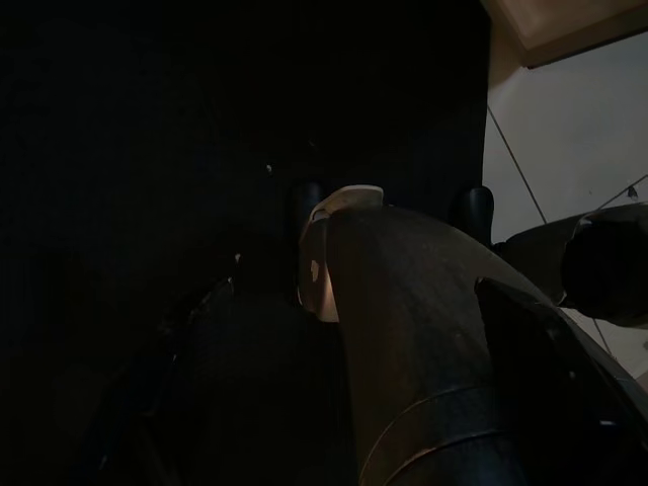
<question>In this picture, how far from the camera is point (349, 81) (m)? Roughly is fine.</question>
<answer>From where the picture was taken, point (349, 81) is about 0.58 m away.</answer>
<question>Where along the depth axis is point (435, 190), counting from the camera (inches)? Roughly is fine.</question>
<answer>The distance from the camera to point (435, 190) is 25 in.</answer>
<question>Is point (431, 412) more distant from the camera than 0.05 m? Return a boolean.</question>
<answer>true</answer>
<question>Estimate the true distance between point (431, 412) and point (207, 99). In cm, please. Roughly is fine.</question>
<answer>The estimated distance from point (207, 99) to point (431, 412) is 55 cm.</answer>
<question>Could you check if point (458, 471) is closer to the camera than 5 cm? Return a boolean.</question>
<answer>false</answer>
